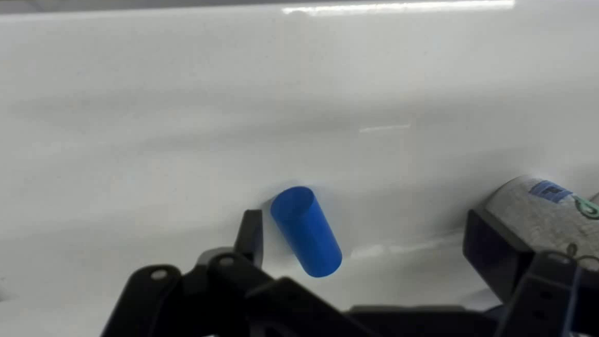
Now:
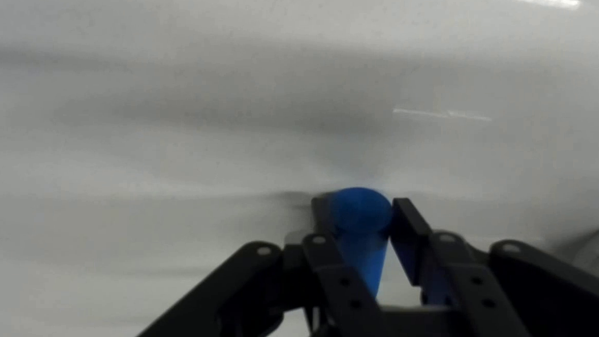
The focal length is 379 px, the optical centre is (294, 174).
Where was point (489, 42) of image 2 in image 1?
[349, 82]
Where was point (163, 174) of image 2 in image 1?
[153, 212]
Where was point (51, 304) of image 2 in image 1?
[85, 333]
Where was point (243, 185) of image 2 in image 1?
[212, 209]
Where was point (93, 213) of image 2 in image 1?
[107, 250]
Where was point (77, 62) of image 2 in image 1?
[84, 146]
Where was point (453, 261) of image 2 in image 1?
on the gripper
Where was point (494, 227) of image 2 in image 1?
[411, 207]
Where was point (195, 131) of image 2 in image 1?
[169, 177]
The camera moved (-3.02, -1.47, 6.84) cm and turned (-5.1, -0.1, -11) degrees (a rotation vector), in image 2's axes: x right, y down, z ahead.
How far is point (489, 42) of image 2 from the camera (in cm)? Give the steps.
Same point in image 1: (349, 82)
Lens distortion: small
Without the rotation = (349, 82) rotated by (5.1, 0.1, 11) degrees = (371, 58)
Shift in x = 371 − 489 = -118 px
Pixels from centre = 371 − 294 = 77 px
Depth = (focal length × move right − pixels from centre × move ahead) / shift = (379 × (-3.02) − 77 × 6.84) / (-118) = (-1144.58 − 526.68) / (-118) = -1671.26 / (-118) = 14.2 cm
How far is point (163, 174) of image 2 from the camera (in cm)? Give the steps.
Same point in image 1: (153, 212)
Lens distortion: small
Without the rotation = (153, 212) rotated by (5.1, 0.1, 11) degrees = (153, 151)
Shift in y = 151 − 174 = -23 px
Pixels from centre = 151 − 174 = -23 px
Depth = (focal length × move down − pixels from centre × move ahead) / shift = (379 × (-1.47) − (-23) × 6.84) / (-23) = (-557.13 − (-157.32)) / (-23) = -399.81 / (-23) = 17.4 cm
